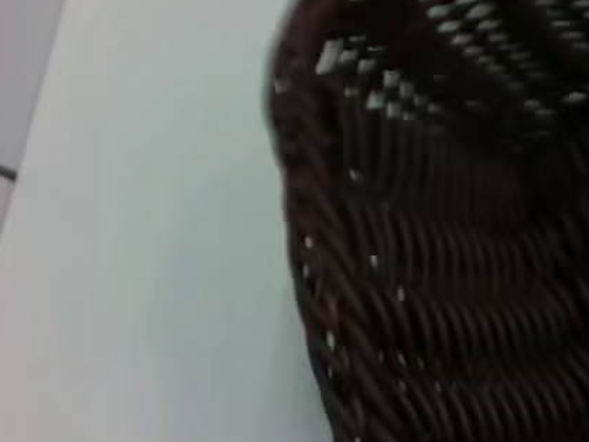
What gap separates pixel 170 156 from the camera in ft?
1.118

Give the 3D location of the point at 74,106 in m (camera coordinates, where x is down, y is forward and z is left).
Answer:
(-0.049, 0.372, 0.095)

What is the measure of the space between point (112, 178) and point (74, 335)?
0.065 m

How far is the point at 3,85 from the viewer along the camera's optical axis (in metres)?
0.365

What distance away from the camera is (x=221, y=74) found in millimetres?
341

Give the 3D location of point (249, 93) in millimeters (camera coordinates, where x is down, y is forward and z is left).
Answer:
(-49, 332, 17)

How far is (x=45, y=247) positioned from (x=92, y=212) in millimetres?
26

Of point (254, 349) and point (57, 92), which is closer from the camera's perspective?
point (254, 349)

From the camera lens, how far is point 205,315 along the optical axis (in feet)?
1.028

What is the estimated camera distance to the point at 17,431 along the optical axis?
33.7 centimetres

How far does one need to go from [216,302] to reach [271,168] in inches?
2.10

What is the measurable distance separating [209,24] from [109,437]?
167 millimetres

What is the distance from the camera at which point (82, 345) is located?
33.5cm

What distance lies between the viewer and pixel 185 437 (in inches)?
11.93

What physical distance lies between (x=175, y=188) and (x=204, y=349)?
0.217 ft

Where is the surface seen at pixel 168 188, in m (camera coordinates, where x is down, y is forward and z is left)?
(-0.013, 0.337, 0.049)

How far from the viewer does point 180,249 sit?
326mm

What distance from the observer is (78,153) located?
36.3cm

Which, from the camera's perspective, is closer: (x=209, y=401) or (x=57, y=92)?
(x=209, y=401)

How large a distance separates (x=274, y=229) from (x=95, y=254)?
81mm
